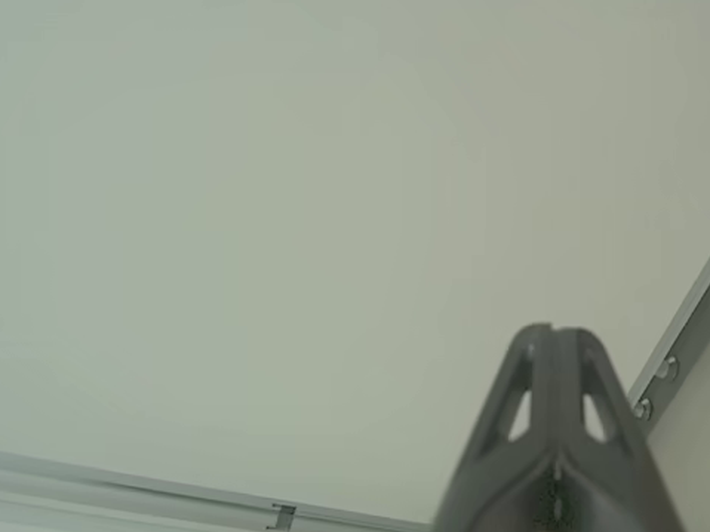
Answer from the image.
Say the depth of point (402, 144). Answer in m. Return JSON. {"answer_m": 0.794}
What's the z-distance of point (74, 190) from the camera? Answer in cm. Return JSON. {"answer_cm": 87.0}
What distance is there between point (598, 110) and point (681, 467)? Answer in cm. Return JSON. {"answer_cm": 50.5}
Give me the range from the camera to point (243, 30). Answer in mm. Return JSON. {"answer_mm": 752}
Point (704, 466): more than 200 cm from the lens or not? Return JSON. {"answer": false}
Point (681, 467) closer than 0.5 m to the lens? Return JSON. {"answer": false}
